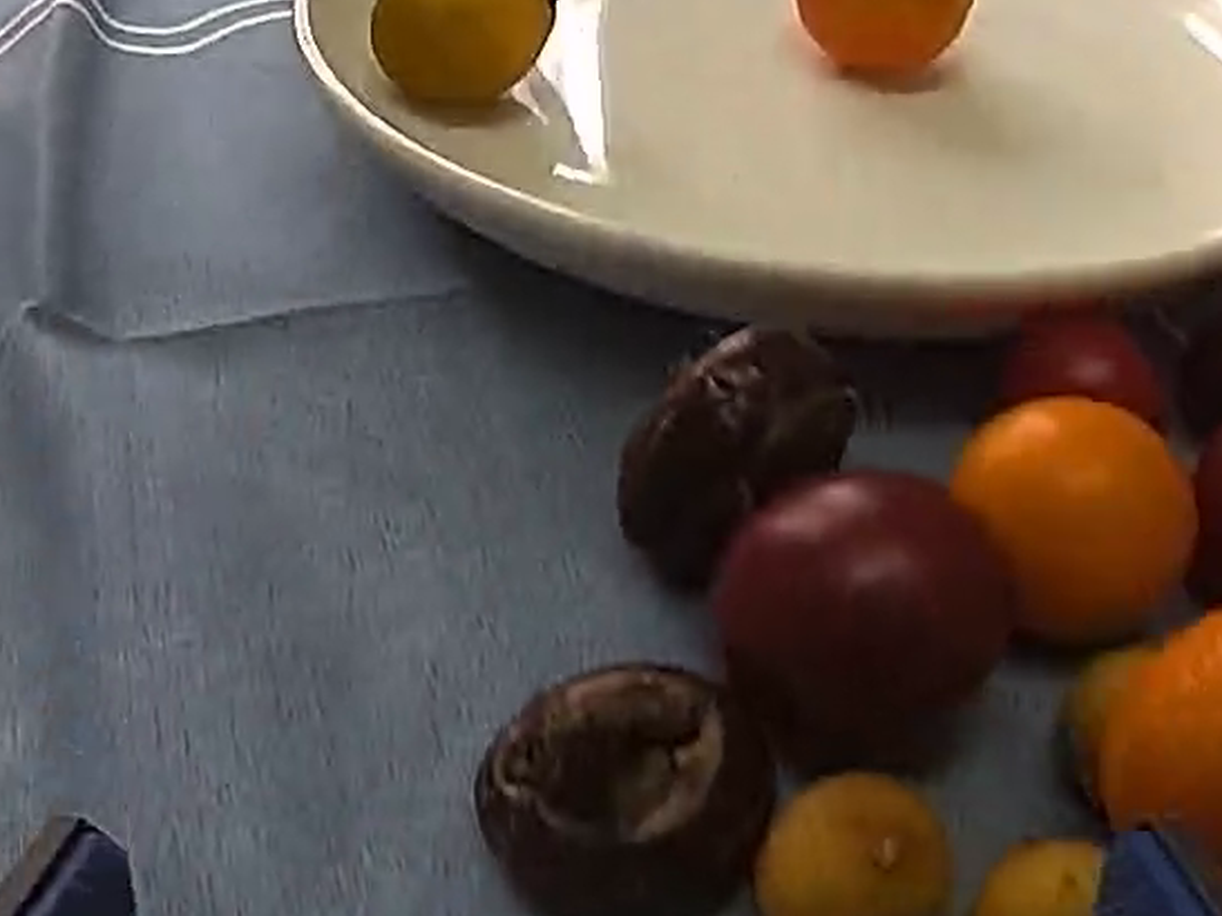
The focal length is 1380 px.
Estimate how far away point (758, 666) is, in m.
0.179
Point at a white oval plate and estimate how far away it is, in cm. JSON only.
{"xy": [1156, 101], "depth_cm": 31.7}
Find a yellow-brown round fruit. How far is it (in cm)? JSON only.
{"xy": [845, 879], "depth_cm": 16.0}
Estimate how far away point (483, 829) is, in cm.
17.8
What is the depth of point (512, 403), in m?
0.249
